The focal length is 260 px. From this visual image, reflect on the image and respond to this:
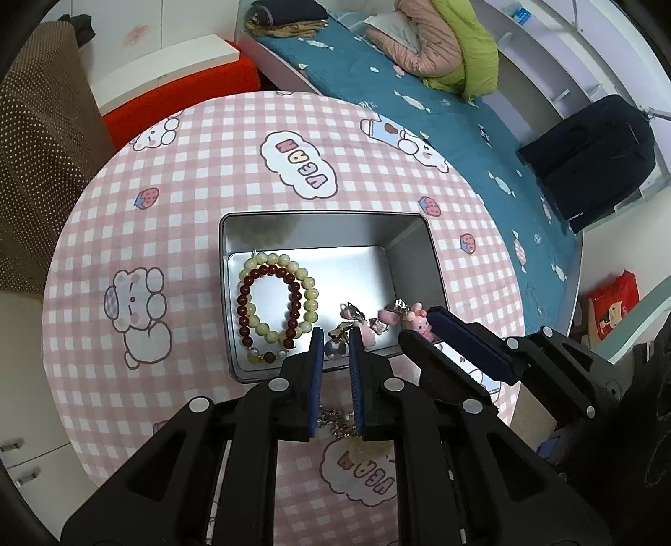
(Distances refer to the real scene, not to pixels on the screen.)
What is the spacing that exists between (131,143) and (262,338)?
25.1 centimetres

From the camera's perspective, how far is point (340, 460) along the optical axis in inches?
6.77

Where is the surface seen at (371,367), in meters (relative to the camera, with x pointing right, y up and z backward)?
(0.013, -0.036, -0.090)

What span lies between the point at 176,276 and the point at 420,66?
1.273 meters

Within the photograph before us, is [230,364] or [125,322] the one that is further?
[125,322]

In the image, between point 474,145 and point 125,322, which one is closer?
point 125,322

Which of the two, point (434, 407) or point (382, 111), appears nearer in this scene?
point (434, 407)

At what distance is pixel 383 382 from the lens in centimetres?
7.9

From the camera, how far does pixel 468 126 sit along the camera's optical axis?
3.105 ft

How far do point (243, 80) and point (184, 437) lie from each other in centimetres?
118.1

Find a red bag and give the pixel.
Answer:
[615, 311]

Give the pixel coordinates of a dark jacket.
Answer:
(596, 160)

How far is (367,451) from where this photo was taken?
0.179 m

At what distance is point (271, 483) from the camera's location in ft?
0.145

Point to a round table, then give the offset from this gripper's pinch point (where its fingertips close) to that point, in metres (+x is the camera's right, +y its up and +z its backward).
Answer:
(252, 177), offset (-0.078, 0.122, -0.090)

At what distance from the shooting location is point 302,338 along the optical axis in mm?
191

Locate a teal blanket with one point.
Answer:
(420, 97)

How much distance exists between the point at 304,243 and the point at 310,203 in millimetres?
50

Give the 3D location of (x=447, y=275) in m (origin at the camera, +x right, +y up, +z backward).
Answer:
(0.120, -0.005, -0.261)

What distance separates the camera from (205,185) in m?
0.204

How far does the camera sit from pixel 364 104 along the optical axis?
730 mm
